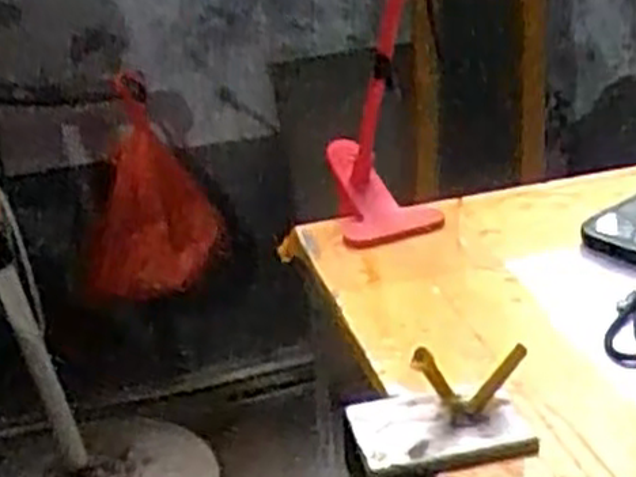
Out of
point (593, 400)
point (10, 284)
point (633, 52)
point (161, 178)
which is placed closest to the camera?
point (593, 400)

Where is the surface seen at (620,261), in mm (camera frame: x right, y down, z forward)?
(192, 15, 602)

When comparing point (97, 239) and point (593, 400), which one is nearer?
point (593, 400)

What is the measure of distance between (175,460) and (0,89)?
2.106ft

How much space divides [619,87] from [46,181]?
1069 mm

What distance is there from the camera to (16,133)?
1.618m

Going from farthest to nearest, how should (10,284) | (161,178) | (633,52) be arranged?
1. (633,52)
2. (161,178)
3. (10,284)

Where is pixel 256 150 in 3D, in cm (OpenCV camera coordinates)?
(-10.4, -14.9, 163.8)

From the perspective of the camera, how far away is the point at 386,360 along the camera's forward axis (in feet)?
1.706

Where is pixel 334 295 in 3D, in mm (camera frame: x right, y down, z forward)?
(11, 35, 594)

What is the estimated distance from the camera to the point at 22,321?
4.551 feet

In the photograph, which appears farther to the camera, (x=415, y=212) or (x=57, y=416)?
(x=57, y=416)

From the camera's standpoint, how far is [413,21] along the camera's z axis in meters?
1.416

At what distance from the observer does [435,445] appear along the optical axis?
1.452 feet

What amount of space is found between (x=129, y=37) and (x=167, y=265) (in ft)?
1.236

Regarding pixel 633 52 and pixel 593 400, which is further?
pixel 633 52

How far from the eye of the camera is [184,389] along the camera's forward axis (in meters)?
1.770

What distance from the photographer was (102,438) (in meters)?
1.547

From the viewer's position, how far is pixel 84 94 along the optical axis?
154.9cm

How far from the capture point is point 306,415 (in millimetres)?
1597

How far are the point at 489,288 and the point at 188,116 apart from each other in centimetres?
111.8

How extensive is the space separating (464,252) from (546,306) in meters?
0.093

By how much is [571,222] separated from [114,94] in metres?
1.036
